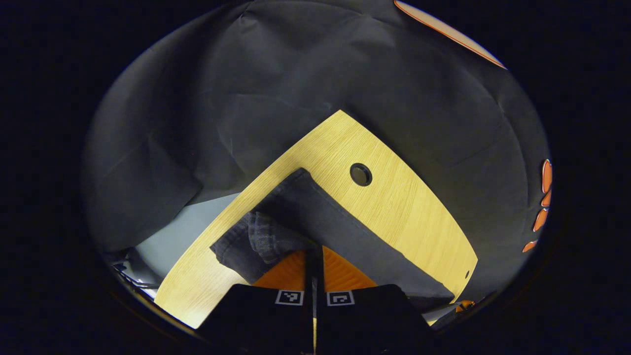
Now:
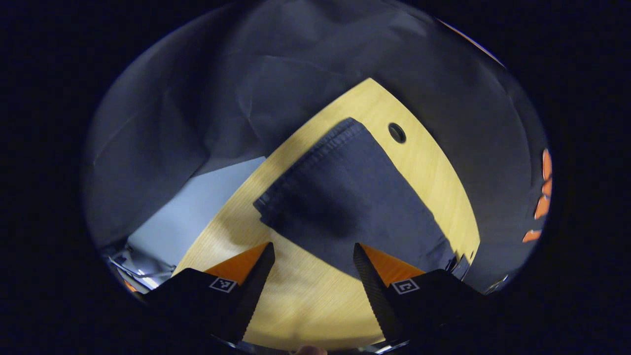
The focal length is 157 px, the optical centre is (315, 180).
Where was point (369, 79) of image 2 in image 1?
[339, 111]
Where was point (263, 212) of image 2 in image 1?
[219, 256]
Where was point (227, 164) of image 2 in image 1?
[218, 194]
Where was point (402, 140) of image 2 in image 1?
[368, 181]
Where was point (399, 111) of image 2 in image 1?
[369, 146]
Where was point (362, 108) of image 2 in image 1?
[322, 151]
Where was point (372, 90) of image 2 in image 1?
[340, 125]
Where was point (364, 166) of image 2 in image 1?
[310, 219]
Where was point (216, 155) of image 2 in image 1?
[208, 186]
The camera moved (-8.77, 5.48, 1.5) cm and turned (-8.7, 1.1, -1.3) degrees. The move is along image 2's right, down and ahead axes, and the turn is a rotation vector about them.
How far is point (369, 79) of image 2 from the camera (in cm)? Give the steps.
Same point in image 1: (339, 111)
Lens distortion: too large to triangulate
Depth: about 33.4 cm
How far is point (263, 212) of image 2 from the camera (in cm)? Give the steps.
Same point in image 1: (219, 256)
Lens distortion: too large to triangulate
Depth: about 16.7 cm
